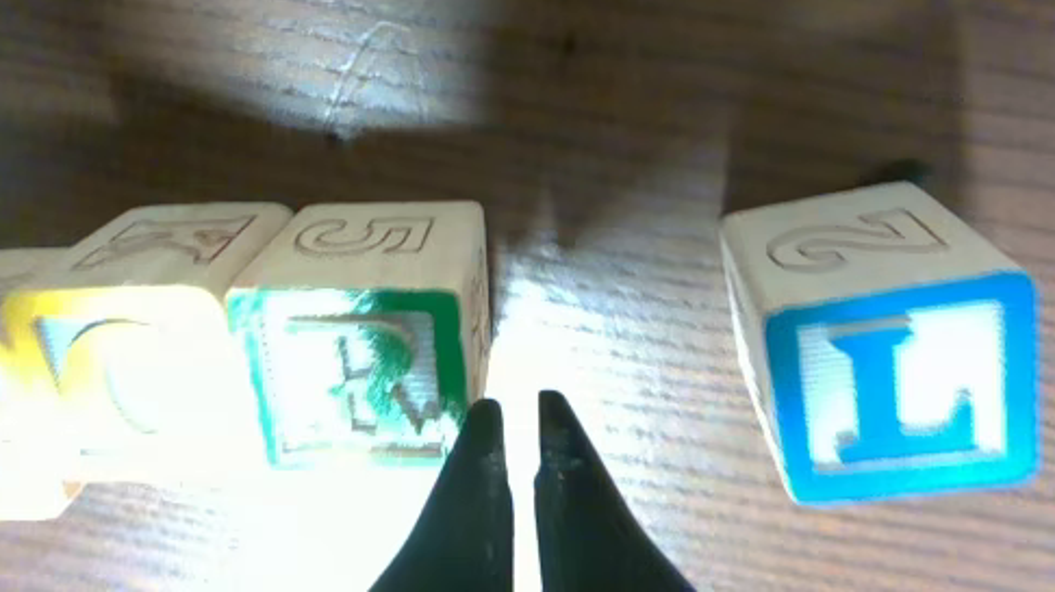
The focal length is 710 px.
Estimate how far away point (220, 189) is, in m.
0.115
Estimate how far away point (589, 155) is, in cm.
10.9
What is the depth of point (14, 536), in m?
0.145
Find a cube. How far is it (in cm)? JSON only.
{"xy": [884, 306], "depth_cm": 8.1}
